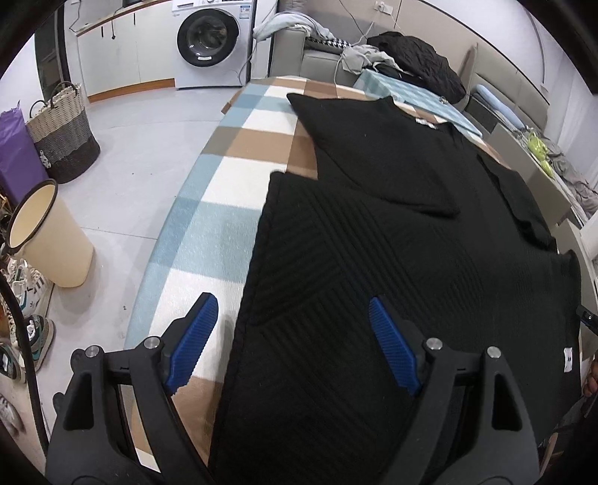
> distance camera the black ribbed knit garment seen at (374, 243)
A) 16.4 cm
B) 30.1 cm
A
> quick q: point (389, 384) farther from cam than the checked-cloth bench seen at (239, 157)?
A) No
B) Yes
A
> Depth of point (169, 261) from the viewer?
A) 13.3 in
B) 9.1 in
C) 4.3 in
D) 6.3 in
D
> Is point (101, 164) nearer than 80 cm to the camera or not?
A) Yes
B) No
B
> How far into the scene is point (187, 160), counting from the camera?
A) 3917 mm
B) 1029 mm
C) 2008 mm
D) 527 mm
B
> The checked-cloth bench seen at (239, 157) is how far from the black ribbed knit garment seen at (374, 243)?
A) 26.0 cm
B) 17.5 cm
B
